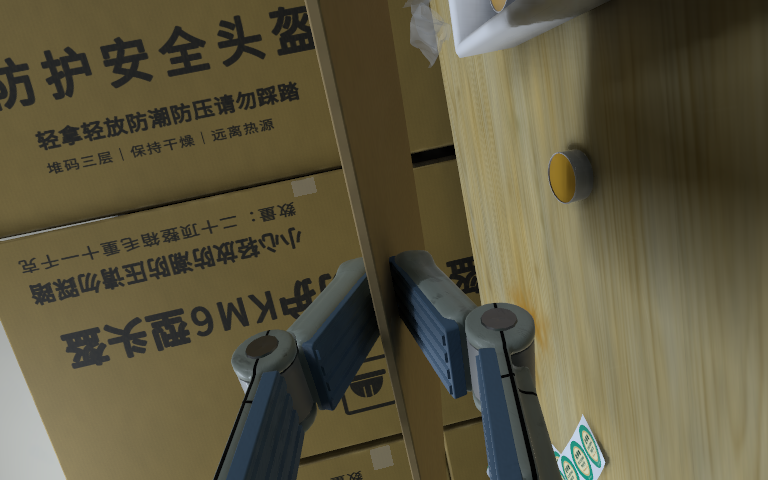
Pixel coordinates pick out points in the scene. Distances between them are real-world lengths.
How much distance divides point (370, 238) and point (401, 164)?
5.37 inches

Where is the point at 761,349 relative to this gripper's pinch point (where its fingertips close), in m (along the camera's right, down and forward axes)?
(0.227, 0.048, 0.119)

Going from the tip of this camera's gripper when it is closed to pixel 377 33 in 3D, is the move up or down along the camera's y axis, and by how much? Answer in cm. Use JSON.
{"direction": "up", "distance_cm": 11.3}

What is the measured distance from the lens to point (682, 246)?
0.287m

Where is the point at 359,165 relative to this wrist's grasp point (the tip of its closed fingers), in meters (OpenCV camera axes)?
(-0.008, -0.036, -0.029)

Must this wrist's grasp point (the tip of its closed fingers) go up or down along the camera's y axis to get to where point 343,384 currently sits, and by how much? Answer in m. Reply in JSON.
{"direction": "down", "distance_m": 0.019}

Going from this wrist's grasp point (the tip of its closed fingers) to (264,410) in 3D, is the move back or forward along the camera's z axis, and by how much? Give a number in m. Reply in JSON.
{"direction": "back", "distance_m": 0.047}

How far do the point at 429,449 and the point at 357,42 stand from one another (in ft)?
0.532

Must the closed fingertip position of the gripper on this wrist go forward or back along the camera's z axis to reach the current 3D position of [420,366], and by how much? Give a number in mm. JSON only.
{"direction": "forward", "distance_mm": 59}

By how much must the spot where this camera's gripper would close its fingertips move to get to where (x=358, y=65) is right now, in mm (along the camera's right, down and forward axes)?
(-9, -68, -11)

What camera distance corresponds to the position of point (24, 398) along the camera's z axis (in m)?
1.375

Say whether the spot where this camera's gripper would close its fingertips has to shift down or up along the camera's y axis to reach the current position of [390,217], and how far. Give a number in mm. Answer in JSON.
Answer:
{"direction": "up", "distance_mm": 27}

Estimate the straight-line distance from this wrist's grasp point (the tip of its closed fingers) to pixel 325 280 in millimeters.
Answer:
800

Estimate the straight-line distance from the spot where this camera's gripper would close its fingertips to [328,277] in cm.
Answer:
79.7

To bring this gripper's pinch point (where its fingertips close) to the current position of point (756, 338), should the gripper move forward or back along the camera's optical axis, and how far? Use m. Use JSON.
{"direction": "forward", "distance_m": 0.121}

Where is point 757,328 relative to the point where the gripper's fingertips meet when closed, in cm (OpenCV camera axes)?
(22.4, 3.5, 11.8)

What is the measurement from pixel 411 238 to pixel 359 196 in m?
0.139

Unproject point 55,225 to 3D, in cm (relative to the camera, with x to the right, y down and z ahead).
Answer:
(-69.5, -3.1, 85.6)

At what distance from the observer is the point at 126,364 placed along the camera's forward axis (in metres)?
0.898

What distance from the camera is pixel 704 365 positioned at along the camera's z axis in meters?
0.291
